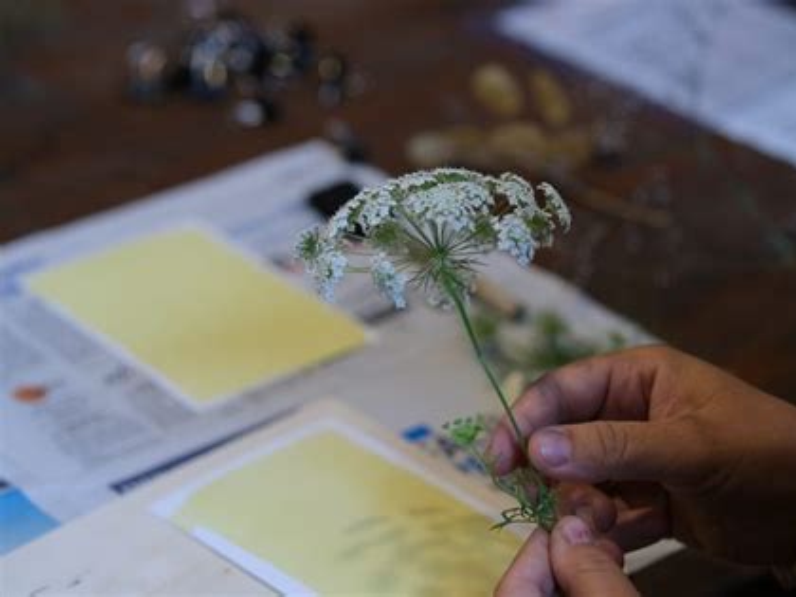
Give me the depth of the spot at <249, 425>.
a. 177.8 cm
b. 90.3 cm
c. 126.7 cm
b. 90.3 cm
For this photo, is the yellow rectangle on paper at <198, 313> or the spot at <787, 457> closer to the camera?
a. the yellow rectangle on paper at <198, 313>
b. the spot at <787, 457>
b. the spot at <787, 457>
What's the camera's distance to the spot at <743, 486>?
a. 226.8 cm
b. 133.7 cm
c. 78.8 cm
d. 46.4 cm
c. 78.8 cm
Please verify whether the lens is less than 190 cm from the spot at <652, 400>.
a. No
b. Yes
b. Yes
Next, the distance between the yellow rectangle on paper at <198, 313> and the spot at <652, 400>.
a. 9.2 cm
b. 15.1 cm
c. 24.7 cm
c. 24.7 cm
